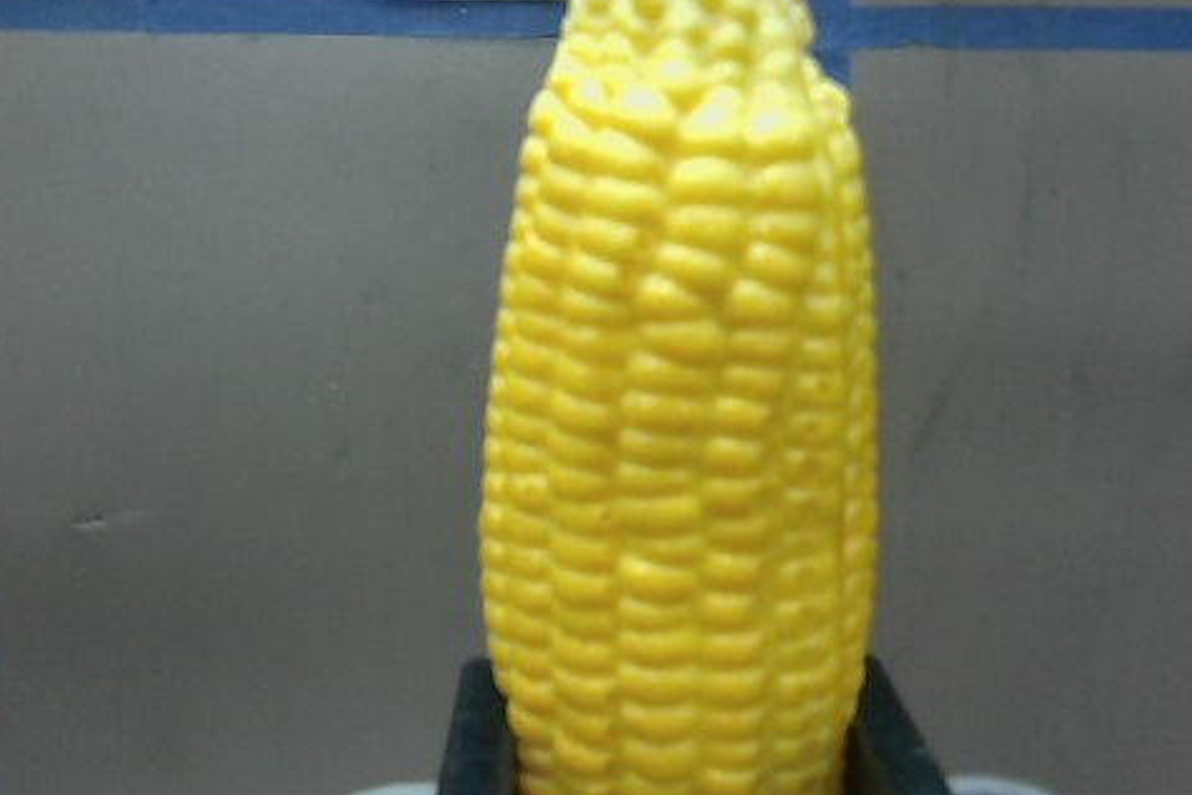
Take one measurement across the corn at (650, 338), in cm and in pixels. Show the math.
True size ≈ 4.4 cm
Endpoints: (496, 338), (872, 338)
Size in the image = 872 - 496 = 376 px
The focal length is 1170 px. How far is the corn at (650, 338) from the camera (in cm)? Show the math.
Distance from the camera = focal length · true size / size in the image = 1170 · 4.4 / 376 = 13.7 cm
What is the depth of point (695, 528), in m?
0.132
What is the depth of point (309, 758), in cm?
32.0
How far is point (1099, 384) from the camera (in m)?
0.282
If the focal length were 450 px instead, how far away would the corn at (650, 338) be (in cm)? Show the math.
Distance from the camera = focal length · true size / size in the image = 450 · 4.4 / 376 = 5.3 cm
